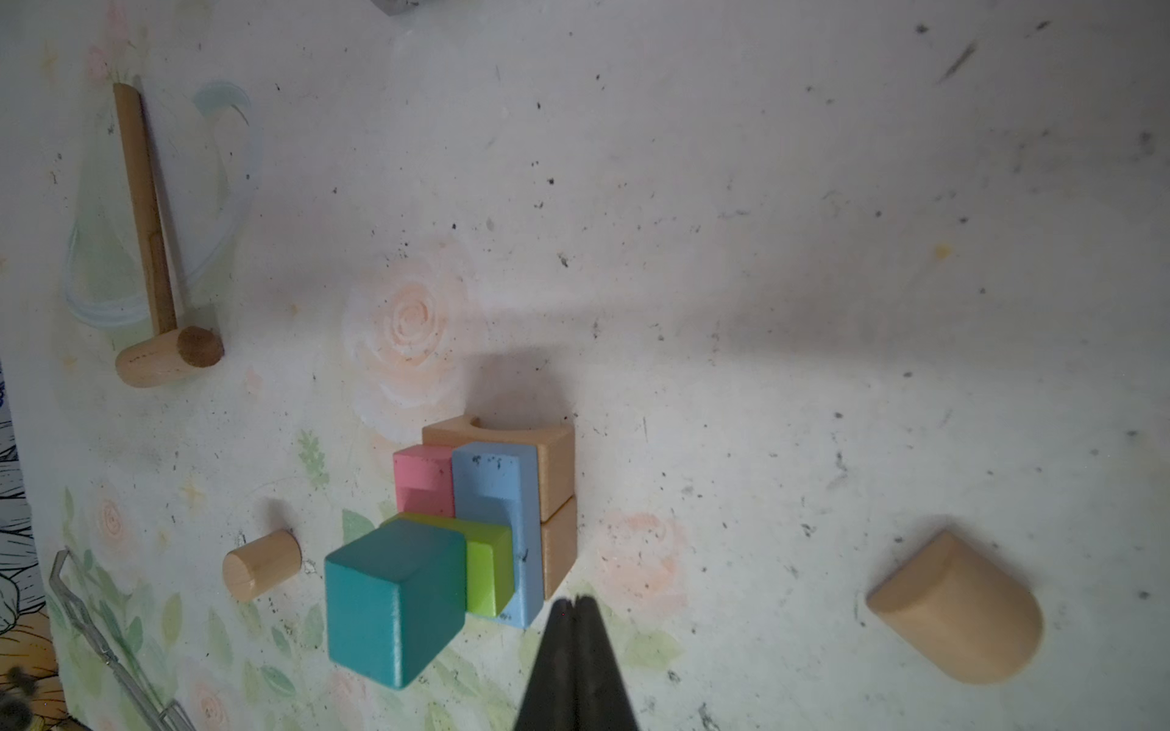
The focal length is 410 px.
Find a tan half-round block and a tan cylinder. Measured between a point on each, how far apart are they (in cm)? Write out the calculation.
Tan half-round block: at (955, 608), depth ≈ 12.2 cm
Tan cylinder: at (261, 565), depth ≈ 24.2 cm
Difference in the image plane ≈ 30.2 cm
Depth difference = 24.2 − 12.2 = 12.0 cm
Distance = √(difference in the image plane² + depth difference²) = √(30.2² + 12.0²) = 32.5 cm
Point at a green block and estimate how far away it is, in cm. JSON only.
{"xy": [491, 573], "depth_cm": 13.4}
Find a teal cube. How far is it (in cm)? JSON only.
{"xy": [395, 597], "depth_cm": 10.9}
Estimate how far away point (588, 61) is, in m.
0.159
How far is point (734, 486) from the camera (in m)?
0.157
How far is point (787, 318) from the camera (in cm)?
14.4
